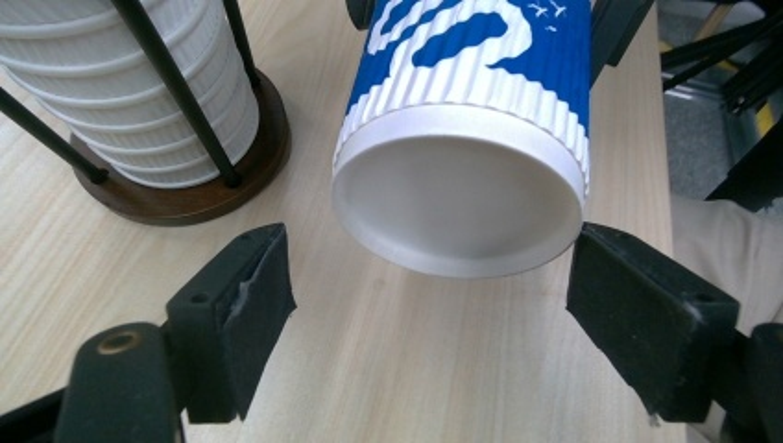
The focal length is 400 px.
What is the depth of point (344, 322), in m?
0.184
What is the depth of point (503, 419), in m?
0.172
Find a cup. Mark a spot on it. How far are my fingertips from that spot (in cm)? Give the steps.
Where the fingertips would meet: pixel (426, 248), depth ≈ 11.4 cm
Cup: pixel (460, 174), depth ≈ 8.2 cm
Forward = object depth - fingertip depth = 8.2 - 11.4 = -3.2 cm
Right of the fingertips ≈ 0.4 cm
Down from the fingertips ≈ -1.7 cm
Total distance = √(forward² + right² + down²) = √((-3.2)² + 0.4² + (-1.7)²) = 3.6 cm
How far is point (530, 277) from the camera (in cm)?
20.1
